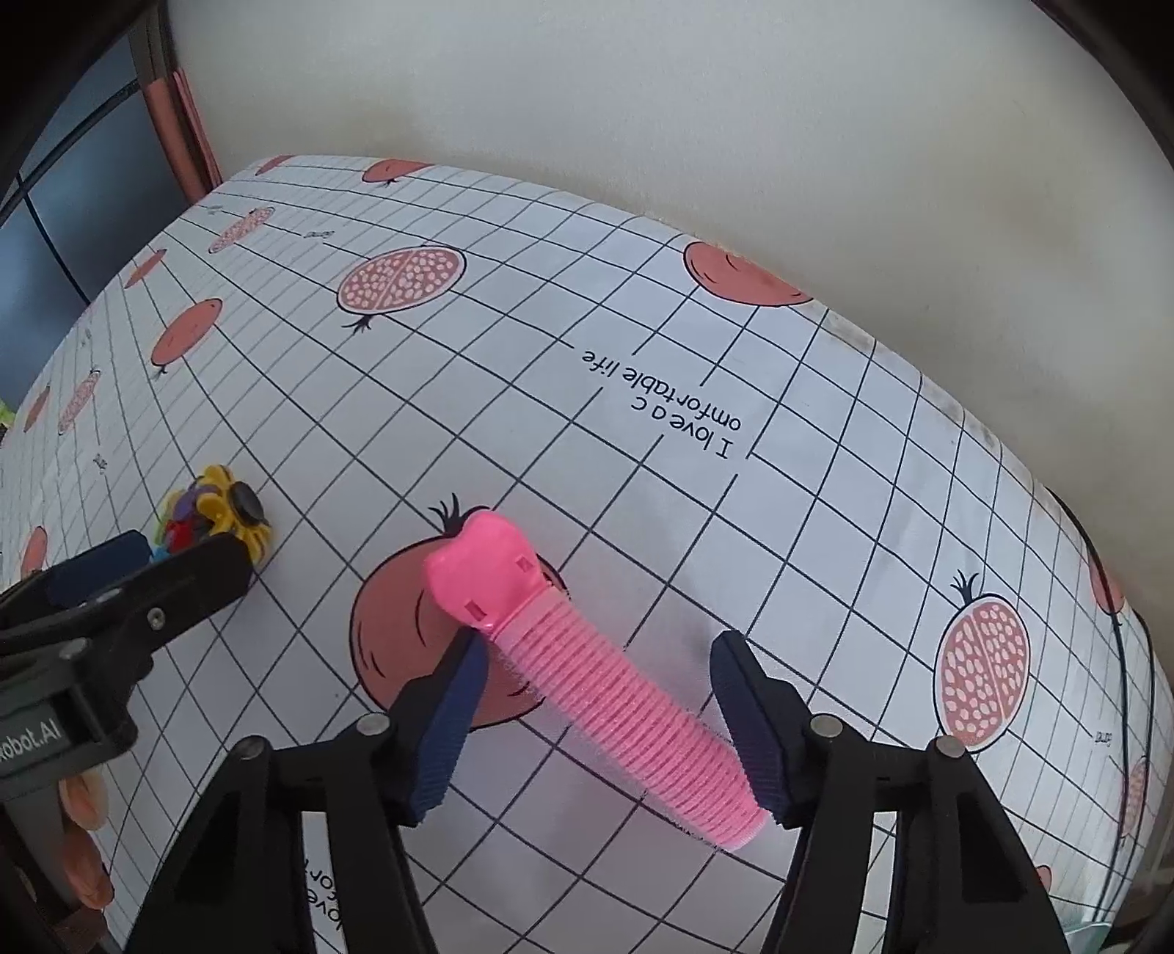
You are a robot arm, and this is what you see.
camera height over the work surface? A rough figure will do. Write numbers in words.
thirteen centimetres

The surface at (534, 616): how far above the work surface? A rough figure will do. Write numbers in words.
two centimetres

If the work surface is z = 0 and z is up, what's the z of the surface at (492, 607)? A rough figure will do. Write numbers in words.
two centimetres

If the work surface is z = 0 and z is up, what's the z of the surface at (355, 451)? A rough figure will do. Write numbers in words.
zero centimetres

